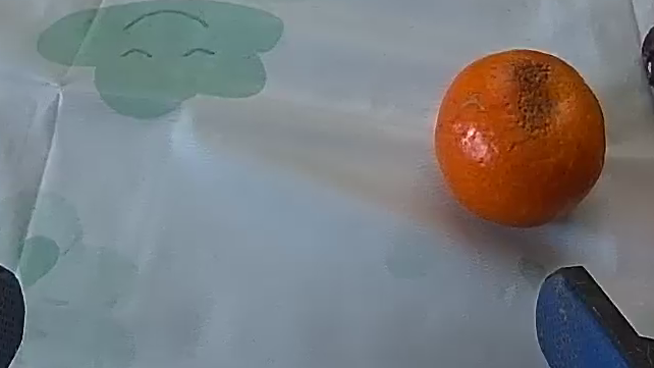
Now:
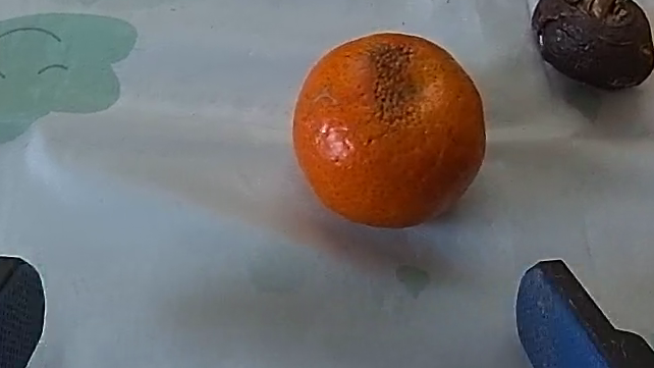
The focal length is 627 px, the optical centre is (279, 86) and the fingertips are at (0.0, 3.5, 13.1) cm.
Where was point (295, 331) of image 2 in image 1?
[422, 315]
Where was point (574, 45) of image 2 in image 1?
out of view
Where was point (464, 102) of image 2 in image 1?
[591, 119]
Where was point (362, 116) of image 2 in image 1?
[507, 124]
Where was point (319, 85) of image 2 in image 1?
[466, 91]
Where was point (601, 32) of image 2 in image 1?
out of view
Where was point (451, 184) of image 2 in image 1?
[574, 191]
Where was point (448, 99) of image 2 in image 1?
[579, 115]
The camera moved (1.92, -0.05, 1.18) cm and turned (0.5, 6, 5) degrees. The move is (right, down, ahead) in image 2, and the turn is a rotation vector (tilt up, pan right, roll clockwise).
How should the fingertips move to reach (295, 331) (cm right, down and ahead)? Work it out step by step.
Same point in image 1: (422, 315)
Lens distortion: too large to triangulate
Depth by eye ~ 12.3 cm
Right of the camera ~ 0.3 cm
Down from the camera ~ 5.1 cm
From the fingertips = (right, down, depth) - fingertips = (0.3, 5.1, 12.3) - (0.0, 3.5, 13.1) = (0.3, 1.6, -0.8) cm
Would the fingertips close on that exact spot? maybe
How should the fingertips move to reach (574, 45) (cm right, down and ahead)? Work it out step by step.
Same point in image 1: out of view, so can't triangulate
Depth by eye ~ 15.1 cm
Right of the camera ~ 7.7 cm
Down from the camera ~ -1.1 cm
From the fingertips = (right, down, depth) - fingertips = (7.7, -1.1, 15.1) - (0.0, 3.5, 13.1) = (7.7, -4.6, 2.0) cm
Would the fingertips close on that exact spot? no
